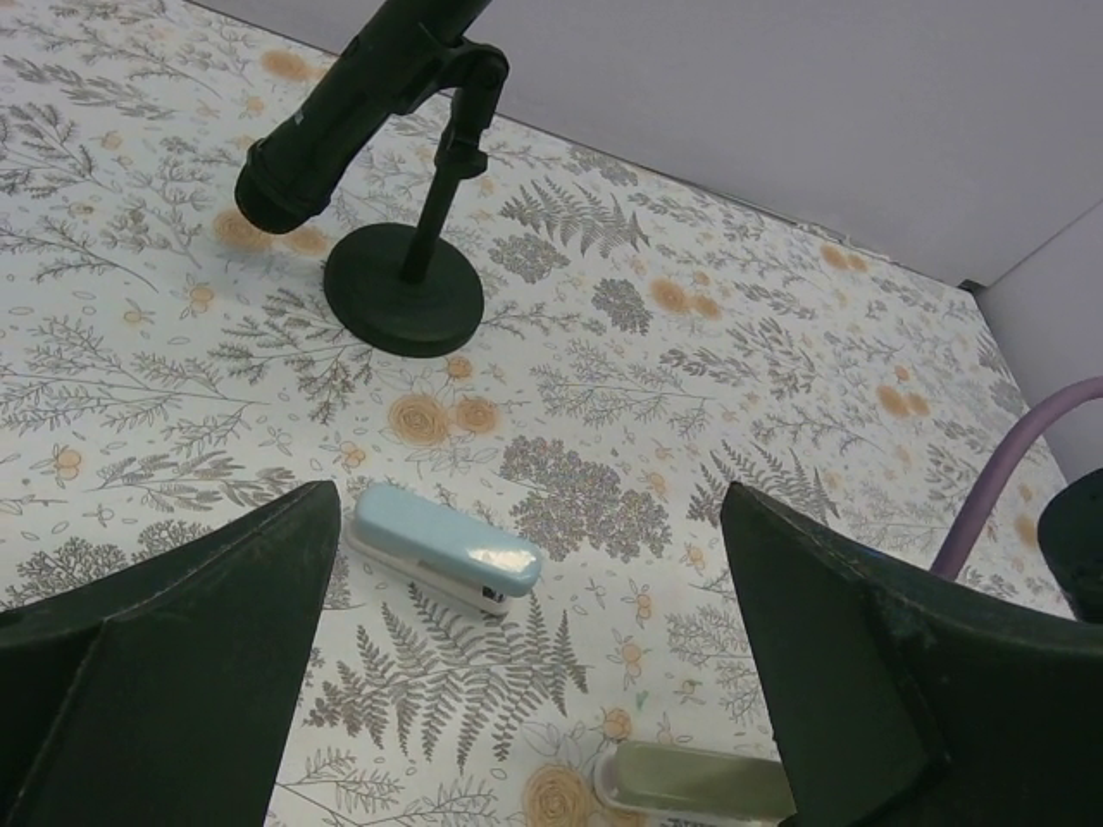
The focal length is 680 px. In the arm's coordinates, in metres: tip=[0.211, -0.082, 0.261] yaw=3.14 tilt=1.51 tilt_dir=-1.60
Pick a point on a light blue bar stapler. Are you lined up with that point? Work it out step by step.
Light blue bar stapler: at (466, 559)
Going straight down, the gripper lands at: (323, 718)
Offset right in the image ~ 0.051 m
Offset up in the image ~ 0.074 m
Image right, in the arm's axes = (cos(yaw), sin(yaw)) = (cos(3.14), sin(3.14)) = (-1.000, 0.002)
Image up, in the arm's axes = (-sin(yaw), cos(yaw)) = (-0.002, -1.000)
Move = offset right * image right + offset up * image up = 0.051 * (-1.000, 0.002) + 0.074 * (-0.002, -1.000) = (-0.051, -0.074) m
Goal = tip + move = (0.211, -0.082) + (-0.051, -0.074) = (0.160, -0.156) m
Length of the move = sqrt((-0.051)**2 + (-0.074)**2) = 0.090 m
Lined up (within 0.02 m)? 0.090 >= 0.02, so no
